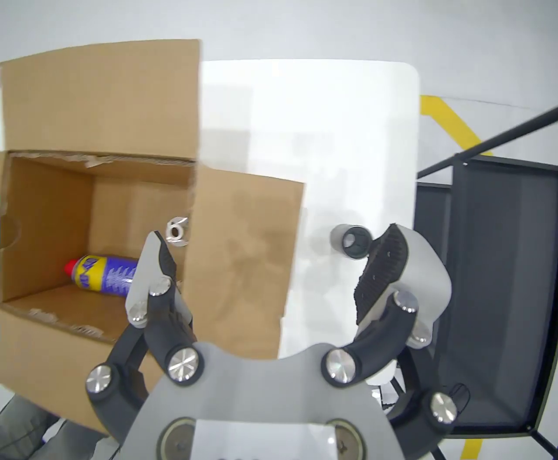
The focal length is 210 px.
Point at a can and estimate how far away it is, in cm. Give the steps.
Pixel: (105, 272)
Opposite edges: (96, 291), (102, 256)
Apparent size = sqrt((102 - 96)^2 + (291 - 256)^2) = 36 px
True size ≈ 6.1 cm
Distance = focal length * true size / apparent size = 210 * 6.1 / 36 = 35.6 cm
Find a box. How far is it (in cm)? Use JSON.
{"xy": [244, 243], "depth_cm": 23.2}
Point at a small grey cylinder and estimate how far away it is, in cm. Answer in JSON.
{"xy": [350, 239], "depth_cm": 32.2}
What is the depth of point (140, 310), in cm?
7.7
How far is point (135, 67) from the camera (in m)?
0.217
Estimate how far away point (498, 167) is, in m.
0.539
